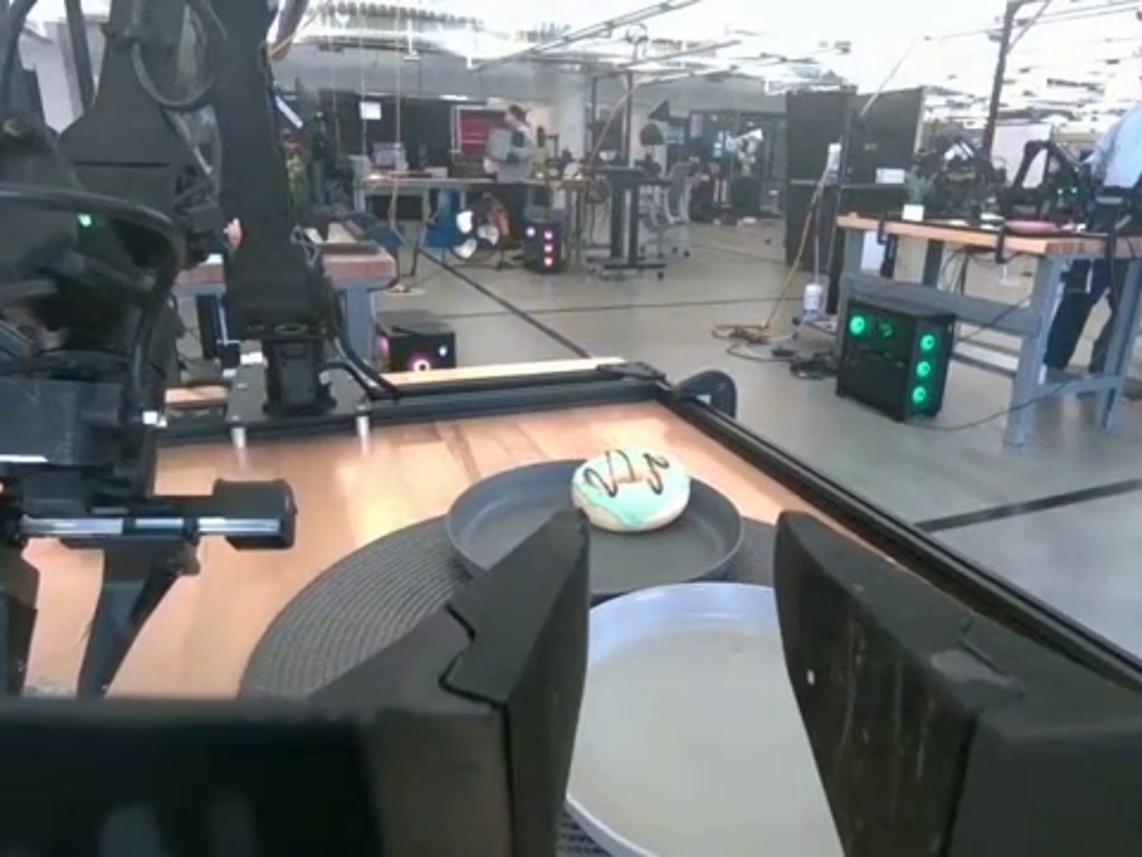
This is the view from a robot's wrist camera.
**Question:** Is the width of the cream donut @ x=634, y=479 under 50 millimeters?
**Answer:** No

**Question:** Using the wrist camera's axes, express the position of the cream donut @ x=634, y=479 relative to the dark plate @ x=686, y=551 as left/right, up/down and forward/back distances. Roughly is fine.
**Answer:** Left by 33 millimeters / up by 44 millimeters / forward by 35 millimeters

